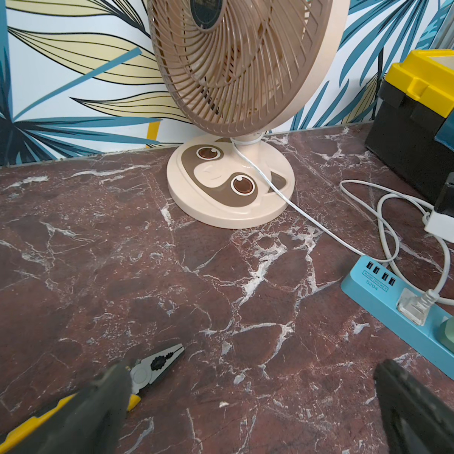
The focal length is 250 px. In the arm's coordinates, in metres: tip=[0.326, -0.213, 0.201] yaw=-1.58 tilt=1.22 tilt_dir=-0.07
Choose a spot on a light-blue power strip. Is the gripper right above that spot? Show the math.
Light-blue power strip: at (374, 287)
Where the gripper would land: (219, 433)
Offset right in the picture ≈ 0.179 m
Offset up in the picture ≈ 0.135 m
Picture right, in the arm's axes = (cos(yaw), sin(yaw)) = (cos(-1.58), sin(-1.58)) = (-0.009, -1.000)
Picture up, in the arm's axes = (-sin(yaw), cos(yaw)) = (1.000, -0.009)
Move = offset right * picture right + offset up * picture up = 0.179 * (-0.009, -1.000) + 0.135 * (1.000, -0.009) = (0.133, -0.180) m
New position = tip + move = (0.326, -0.213) + (0.133, -0.180) = (0.459, -0.393) m
Distance to move = sqrt(0.133^2 + (-0.180)^2) = 0.224 m
Lined up (within 0.02 m)? 0.224 >= 0.02, so no
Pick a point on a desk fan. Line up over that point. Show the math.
Desk fan: at (246, 55)
Where the gripper would land: (219, 433)
Offset right in the picture ≈ -0.010 m (measured parallel to the ground, though from here the point appears right of the landing spot)
Offset up in the picture ≈ 0.251 m
Picture right, in the arm's axes = (cos(yaw), sin(yaw)) = (cos(-1.58), sin(-1.58)) = (-0.009, -1.000)
Picture up, in the arm's axes = (-sin(yaw), cos(yaw)) = (1.000, -0.009)
Move = offset right * picture right + offset up * picture up = -0.010 * (-0.009, -1.000) + 0.251 * (1.000, -0.009) = (0.251, 0.008) m
New position = tip + move = (0.326, -0.213) + (0.251, 0.008) = (0.577, -0.205) m
Distance to move = sqrt(0.251^2 + 0.008^2) = 0.251 m
Lined up before the move (within 0.02 m)? 0.251 >= 0.02, so no
